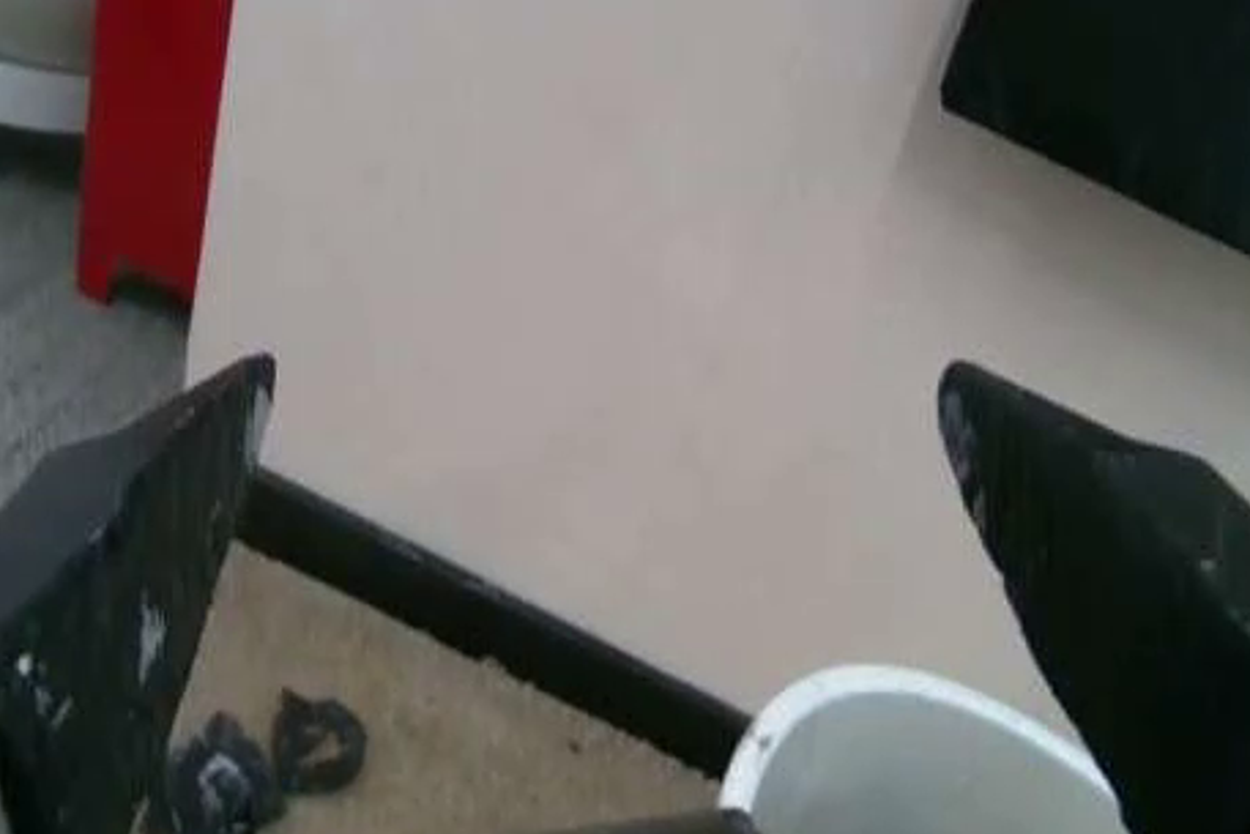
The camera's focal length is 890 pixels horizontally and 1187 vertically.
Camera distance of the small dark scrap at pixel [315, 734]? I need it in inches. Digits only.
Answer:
22.6
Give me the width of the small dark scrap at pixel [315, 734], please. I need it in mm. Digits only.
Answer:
59
